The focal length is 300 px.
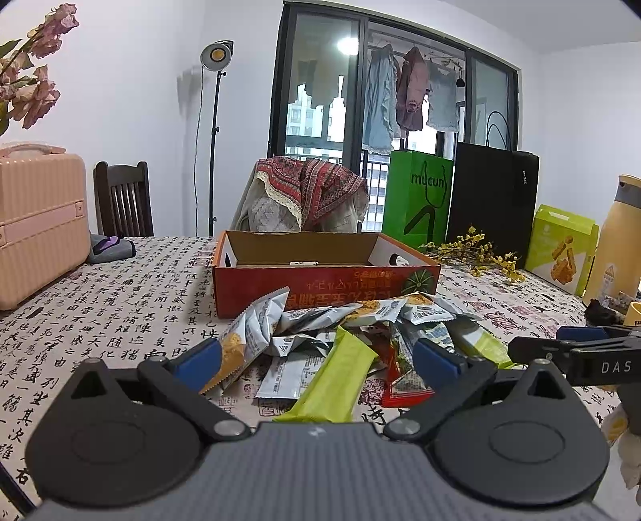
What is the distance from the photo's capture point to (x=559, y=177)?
2142 mm

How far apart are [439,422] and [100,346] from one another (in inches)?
13.99

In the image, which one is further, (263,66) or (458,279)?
(263,66)

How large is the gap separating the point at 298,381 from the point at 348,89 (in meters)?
2.29

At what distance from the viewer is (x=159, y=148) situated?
134.0cm

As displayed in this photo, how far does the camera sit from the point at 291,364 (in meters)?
0.27

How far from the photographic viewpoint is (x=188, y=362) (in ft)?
0.34

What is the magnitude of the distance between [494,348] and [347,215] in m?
1.17

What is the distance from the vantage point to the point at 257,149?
190.4cm

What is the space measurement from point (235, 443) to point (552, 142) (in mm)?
3396

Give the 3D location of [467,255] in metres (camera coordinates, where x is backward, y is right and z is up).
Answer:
(-0.699, 0.383, 0.029)

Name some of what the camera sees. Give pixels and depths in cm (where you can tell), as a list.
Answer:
- open red cardboard box (321, 277): 38.6 cm
- dark chair (124, 200): 95.1 cm
- green bag (417, 200): 74.0 cm
- pink case (40, 225)
- long green bar packet (337, 381): 22.6 cm

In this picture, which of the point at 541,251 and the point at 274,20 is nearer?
the point at 541,251

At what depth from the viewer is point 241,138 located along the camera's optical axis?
180.4 cm

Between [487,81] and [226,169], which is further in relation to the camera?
[487,81]

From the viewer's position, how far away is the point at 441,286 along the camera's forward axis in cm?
54.7

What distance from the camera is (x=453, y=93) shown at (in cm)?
270.2

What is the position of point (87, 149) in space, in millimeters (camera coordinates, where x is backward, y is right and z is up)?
(-668, -710, 363)
